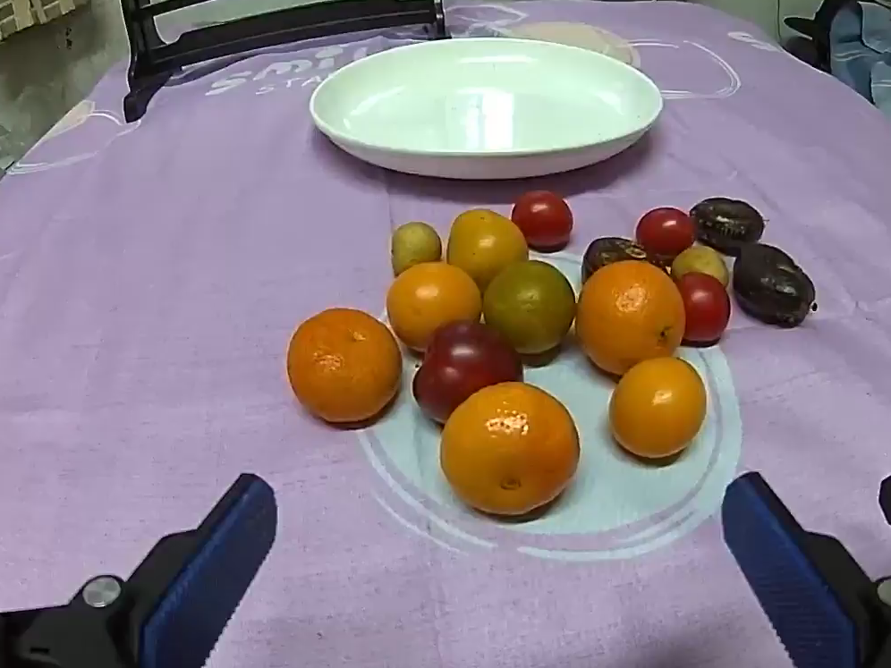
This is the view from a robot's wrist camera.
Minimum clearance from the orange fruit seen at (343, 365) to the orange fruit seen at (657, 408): 7.7 cm
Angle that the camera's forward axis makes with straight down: 44°
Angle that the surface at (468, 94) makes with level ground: 4°
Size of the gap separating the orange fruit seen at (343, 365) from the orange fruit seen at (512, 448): 3.7 cm
